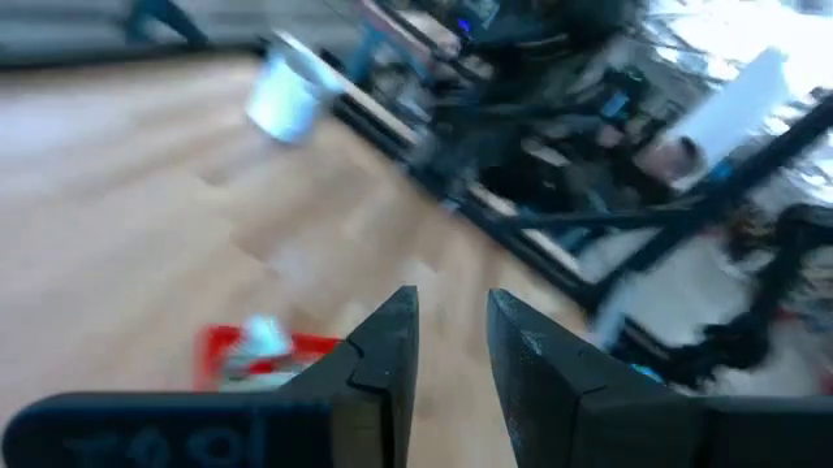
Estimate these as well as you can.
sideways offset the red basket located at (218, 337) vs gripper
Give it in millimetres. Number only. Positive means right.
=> -140
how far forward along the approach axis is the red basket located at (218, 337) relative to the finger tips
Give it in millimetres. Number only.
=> 133
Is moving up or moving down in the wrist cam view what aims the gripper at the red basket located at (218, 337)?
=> down
